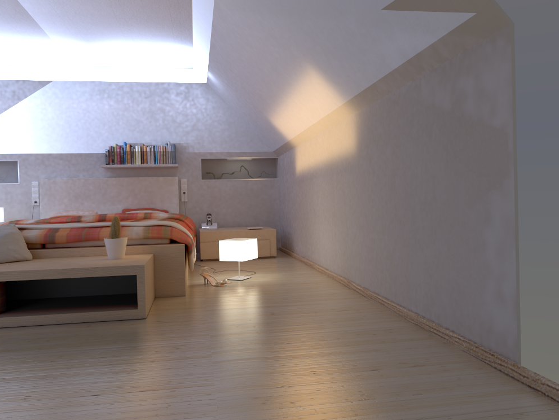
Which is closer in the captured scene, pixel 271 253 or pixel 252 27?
pixel 252 27

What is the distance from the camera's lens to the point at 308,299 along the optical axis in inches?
128

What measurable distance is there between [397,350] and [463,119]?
1.00 meters

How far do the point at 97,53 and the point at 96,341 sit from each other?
4.28 metres

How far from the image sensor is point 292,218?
579 cm

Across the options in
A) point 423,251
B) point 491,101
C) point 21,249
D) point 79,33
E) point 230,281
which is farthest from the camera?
point 79,33

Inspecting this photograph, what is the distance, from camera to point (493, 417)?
144 centimetres

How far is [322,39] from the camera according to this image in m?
2.96

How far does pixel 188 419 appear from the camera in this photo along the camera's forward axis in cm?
150

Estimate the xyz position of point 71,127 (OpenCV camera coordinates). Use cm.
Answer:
(-258, -103, 623)

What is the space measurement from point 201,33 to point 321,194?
78.0 inches

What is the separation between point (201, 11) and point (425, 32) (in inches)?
107

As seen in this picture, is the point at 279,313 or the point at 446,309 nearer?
the point at 446,309

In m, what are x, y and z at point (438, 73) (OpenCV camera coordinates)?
(0.72, -0.62, 2.26)

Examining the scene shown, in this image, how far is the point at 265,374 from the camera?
1864mm

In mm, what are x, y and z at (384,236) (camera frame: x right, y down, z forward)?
(626, 156, 2966)

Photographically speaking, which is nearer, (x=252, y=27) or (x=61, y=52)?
(x=252, y=27)

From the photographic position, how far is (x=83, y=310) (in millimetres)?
2842

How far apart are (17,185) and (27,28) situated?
6.81 feet

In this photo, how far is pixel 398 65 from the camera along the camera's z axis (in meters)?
2.52

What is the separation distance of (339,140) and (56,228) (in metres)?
2.16

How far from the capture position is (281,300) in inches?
128

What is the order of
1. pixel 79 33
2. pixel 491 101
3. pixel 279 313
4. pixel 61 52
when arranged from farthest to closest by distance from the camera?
pixel 61 52 > pixel 79 33 > pixel 279 313 > pixel 491 101
